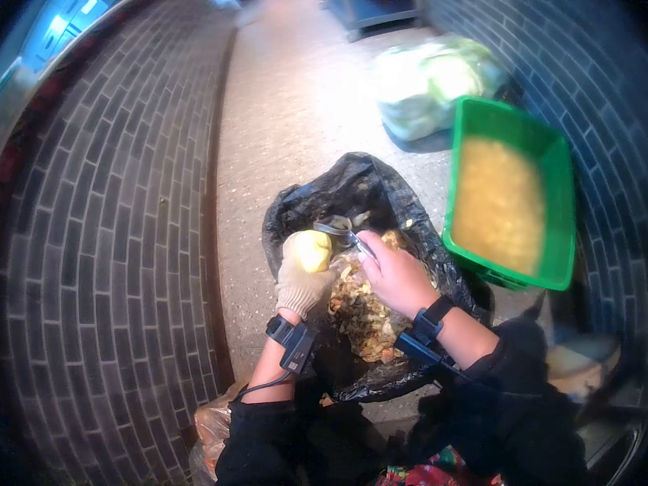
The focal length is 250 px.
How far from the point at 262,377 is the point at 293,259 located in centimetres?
19.2

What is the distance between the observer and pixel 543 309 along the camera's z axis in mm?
637

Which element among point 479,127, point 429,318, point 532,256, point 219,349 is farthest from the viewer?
point 219,349

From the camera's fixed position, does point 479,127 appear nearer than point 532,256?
No

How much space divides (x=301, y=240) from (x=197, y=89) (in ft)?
4.503

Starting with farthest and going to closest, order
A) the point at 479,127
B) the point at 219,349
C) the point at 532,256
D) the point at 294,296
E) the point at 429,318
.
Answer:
the point at 219,349 → the point at 479,127 → the point at 532,256 → the point at 294,296 → the point at 429,318

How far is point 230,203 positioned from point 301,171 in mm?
393

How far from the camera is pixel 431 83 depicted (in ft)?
2.111

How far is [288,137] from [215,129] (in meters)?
0.507

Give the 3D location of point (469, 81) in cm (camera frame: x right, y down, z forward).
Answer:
(48.2, -53.8, 59.0)

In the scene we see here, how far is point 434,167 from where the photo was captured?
2.843 ft

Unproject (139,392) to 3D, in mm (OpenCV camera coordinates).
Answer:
(-549, 440, 482)

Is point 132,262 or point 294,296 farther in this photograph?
point 132,262

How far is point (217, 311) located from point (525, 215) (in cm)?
122.6

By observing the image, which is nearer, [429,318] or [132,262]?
[429,318]

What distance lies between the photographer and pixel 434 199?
33.96 inches

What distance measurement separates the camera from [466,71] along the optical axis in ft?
1.905

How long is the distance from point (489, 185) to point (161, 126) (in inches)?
52.14

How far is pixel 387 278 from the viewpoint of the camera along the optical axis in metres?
0.302

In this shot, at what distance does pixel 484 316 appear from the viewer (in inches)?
24.89

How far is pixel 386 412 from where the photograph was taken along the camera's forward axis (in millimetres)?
703

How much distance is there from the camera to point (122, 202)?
62.1cm

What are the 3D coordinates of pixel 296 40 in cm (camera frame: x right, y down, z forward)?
(-20.0, -145.9, 134.4)
